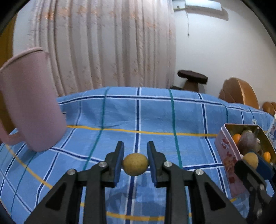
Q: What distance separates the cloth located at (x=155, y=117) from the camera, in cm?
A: About 22.4 cm.
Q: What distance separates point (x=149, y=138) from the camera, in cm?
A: About 20.2 cm.
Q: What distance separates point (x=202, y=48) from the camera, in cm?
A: About 151.4 cm.
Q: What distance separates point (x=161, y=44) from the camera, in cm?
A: About 148.0 cm.
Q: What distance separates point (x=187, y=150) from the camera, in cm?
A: About 17.6 cm.
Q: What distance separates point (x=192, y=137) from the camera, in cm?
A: About 19.9 cm.
